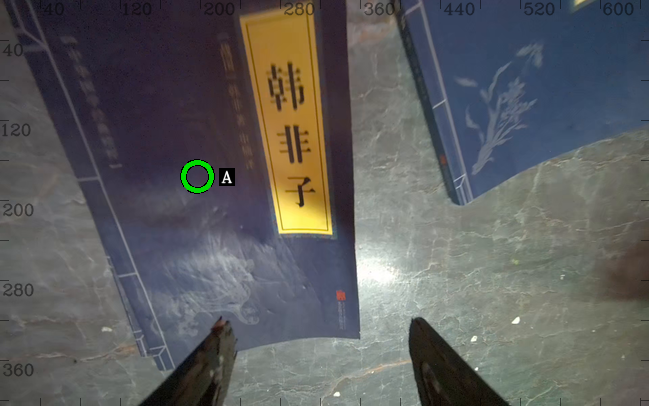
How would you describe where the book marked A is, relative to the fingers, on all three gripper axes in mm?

67 mm left / 44 mm up / 52 mm forward

